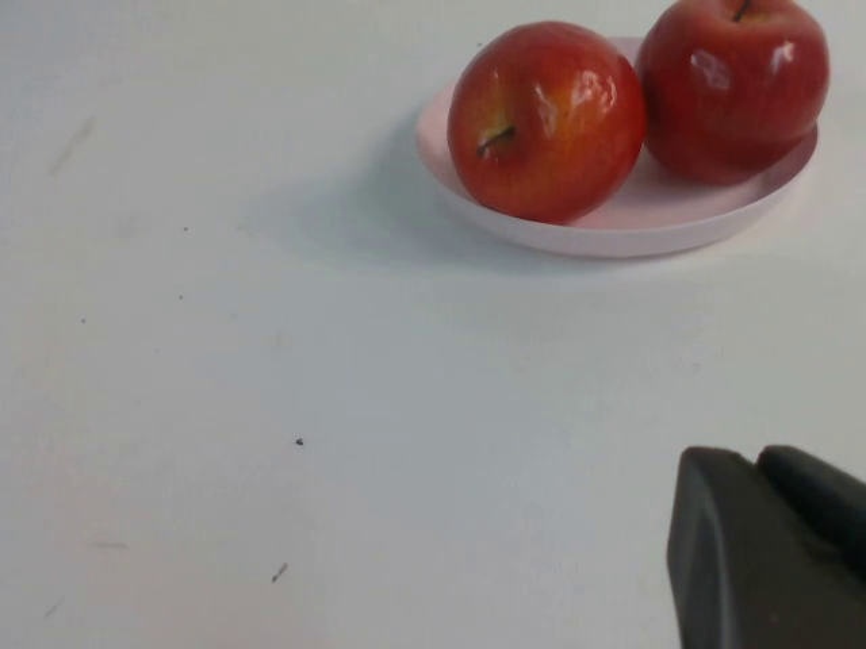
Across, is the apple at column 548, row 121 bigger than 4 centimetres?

Yes.

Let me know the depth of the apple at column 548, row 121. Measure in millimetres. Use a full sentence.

Measured from the camera, the apple at column 548, row 121 is 305 millimetres away.

